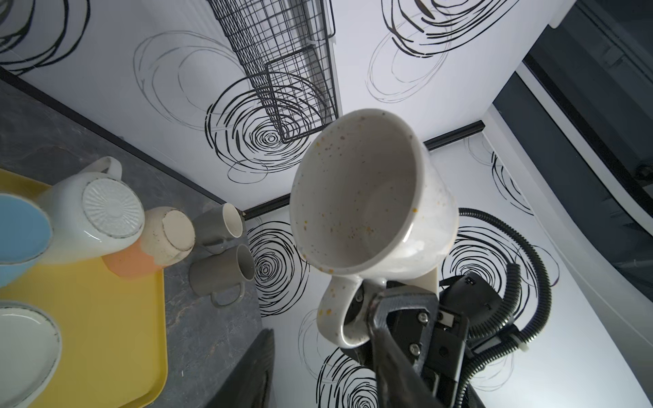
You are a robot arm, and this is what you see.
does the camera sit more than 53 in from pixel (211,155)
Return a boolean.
false
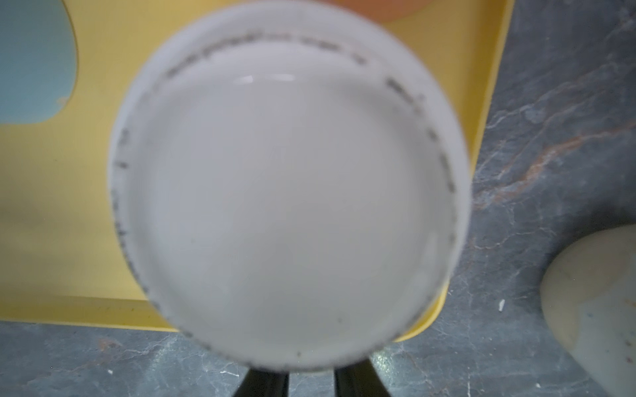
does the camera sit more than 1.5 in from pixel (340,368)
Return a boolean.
true
